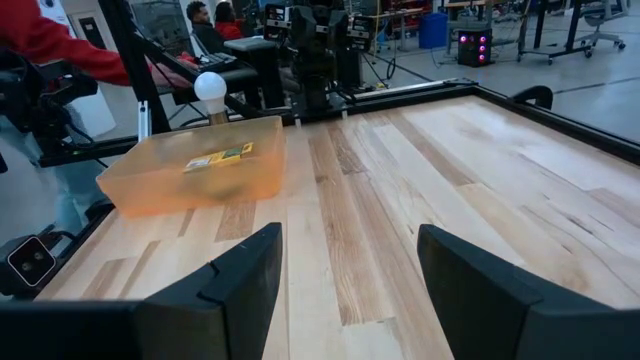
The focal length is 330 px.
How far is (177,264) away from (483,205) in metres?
0.360

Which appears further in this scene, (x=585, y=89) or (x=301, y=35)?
(x=585, y=89)

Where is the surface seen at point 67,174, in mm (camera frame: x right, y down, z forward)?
(-610, -17, 775)

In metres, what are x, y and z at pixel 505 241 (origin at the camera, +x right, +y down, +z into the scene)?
(0.186, 0.060, 0.323)

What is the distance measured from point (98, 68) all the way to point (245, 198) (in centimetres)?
52.2

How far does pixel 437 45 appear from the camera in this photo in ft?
15.253

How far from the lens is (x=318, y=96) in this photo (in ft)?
2.391

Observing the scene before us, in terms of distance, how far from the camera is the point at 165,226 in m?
0.435

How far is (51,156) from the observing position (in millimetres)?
722

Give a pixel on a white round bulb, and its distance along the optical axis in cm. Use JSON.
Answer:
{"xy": [209, 87], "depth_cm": 60.2}

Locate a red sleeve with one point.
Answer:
(39, 41)

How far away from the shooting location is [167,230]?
427 mm

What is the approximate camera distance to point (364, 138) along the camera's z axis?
24.30 inches

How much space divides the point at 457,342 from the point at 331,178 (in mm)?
414

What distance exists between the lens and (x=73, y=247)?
1.366 ft

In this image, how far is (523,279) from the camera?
0.067 metres

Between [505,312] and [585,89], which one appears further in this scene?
[585,89]

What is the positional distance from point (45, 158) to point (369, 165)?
2.381ft

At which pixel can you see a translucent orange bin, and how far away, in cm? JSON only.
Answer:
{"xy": [170, 190], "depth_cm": 45.1}

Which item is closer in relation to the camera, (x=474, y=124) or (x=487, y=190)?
(x=487, y=190)
